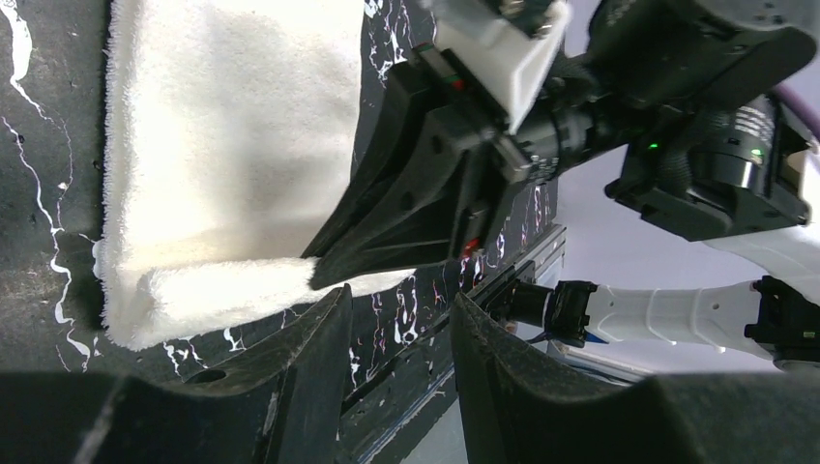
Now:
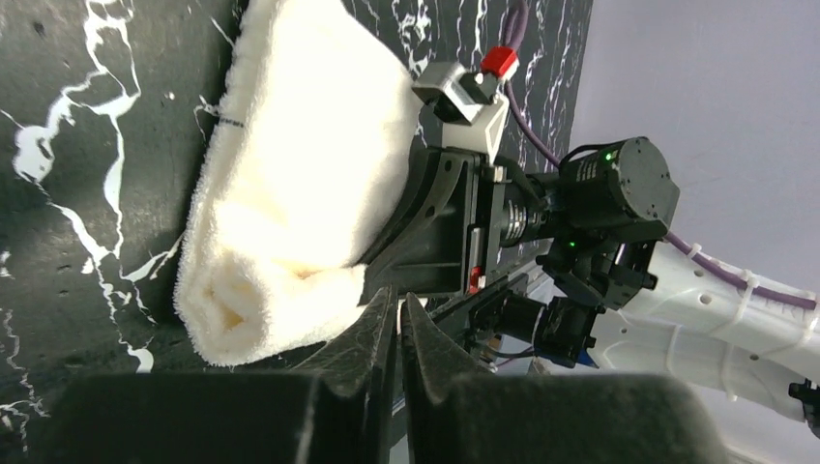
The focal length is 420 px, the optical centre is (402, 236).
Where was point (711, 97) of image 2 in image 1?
hidden
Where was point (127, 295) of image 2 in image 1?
[185, 351]
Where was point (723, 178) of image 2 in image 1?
hidden
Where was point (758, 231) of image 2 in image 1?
hidden
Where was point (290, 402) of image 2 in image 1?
on the gripper
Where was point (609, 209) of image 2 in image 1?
moved
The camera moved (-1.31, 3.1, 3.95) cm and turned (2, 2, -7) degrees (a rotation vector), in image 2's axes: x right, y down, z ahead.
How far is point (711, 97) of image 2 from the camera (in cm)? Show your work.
In image 1: hidden, so can't triangulate
Estimated depth ≈ 65.2 cm
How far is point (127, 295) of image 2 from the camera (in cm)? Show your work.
In image 1: (185, 351)
Lens distortion: small
With the camera's turn undone = (185, 351) rotated by (-2, -2, 7) degrees = (150, 340)
Disparity in y = 340 − 295 = 45 px
Pixels from centre = 340 − 236 = 104 px
Depth = (focal length × move down − pixels from centre × move ahead) ÷ disparity = (420 × 3.1 − 104 × 3.95) ÷ 45 = (1302 − 410.8) ÷ 45 = 891.2 ÷ 45 = 19.8 cm
